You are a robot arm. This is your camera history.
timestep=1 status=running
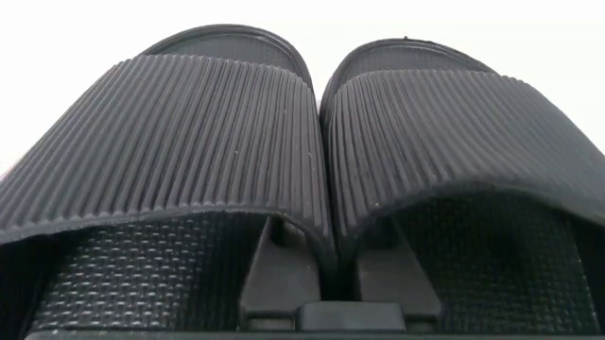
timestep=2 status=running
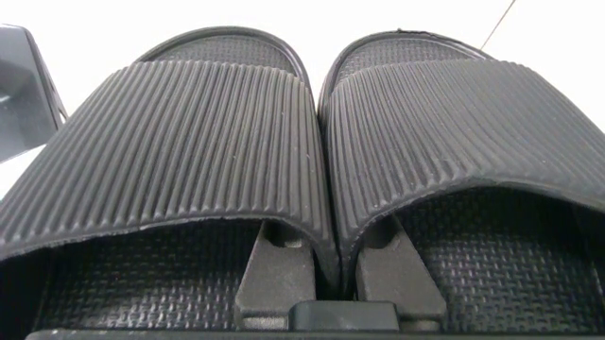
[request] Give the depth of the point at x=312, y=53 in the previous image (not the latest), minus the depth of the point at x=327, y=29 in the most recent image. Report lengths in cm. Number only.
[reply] -18.0
